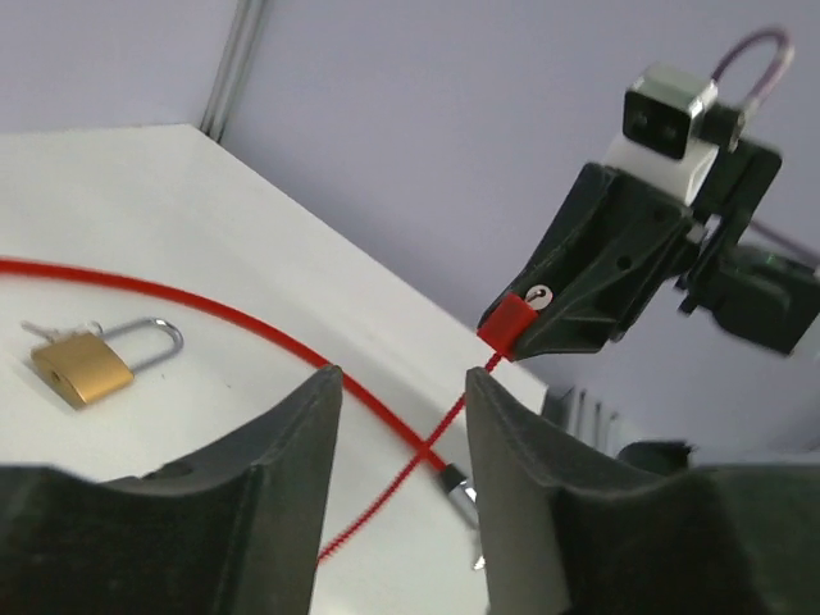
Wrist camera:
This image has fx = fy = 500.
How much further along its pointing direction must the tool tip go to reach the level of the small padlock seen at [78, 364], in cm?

13.0 cm

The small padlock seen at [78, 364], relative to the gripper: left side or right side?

left

